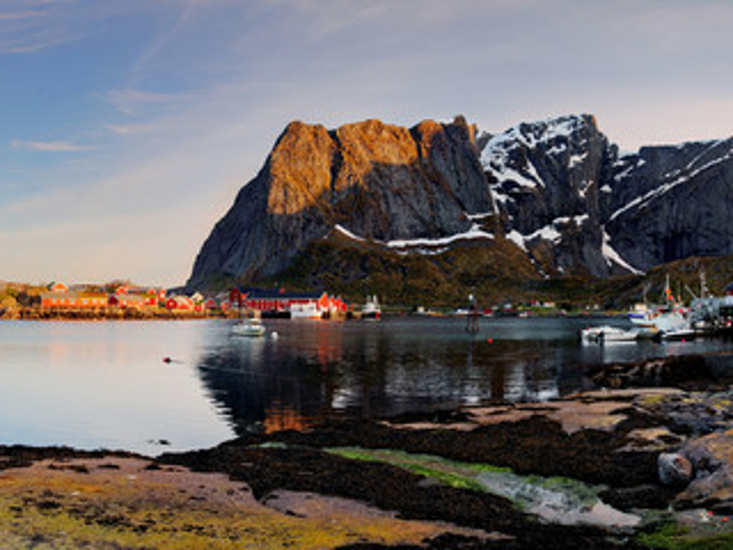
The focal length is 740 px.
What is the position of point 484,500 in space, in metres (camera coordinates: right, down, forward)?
(3.50, 6.65, 21.57)

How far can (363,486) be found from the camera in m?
22.9

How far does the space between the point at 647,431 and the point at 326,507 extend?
58.8ft

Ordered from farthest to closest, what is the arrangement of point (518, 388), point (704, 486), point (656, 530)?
point (518, 388)
point (704, 486)
point (656, 530)

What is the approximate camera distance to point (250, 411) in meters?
46.9

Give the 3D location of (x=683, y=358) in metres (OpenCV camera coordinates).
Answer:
(24.88, 6.58, 56.58)

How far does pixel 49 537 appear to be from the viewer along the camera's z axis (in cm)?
1693

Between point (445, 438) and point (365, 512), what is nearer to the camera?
point (365, 512)

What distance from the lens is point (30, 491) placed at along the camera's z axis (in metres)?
20.9

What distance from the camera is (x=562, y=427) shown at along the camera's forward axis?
34.5 m

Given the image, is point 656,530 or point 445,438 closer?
point 656,530

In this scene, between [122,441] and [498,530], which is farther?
[122,441]

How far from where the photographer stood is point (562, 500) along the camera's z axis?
859 inches

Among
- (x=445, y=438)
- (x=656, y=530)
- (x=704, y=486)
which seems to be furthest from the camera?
(x=445, y=438)

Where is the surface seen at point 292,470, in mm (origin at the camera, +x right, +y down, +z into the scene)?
(-2488, 6673, 25244)

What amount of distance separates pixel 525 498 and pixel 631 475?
425cm

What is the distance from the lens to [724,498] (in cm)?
1935

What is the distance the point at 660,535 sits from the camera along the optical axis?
1679 cm

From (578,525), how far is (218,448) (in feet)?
59.1

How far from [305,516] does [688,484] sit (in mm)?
11681

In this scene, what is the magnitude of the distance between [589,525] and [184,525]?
10133mm

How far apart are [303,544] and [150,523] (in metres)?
4.13

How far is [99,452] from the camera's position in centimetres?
2969
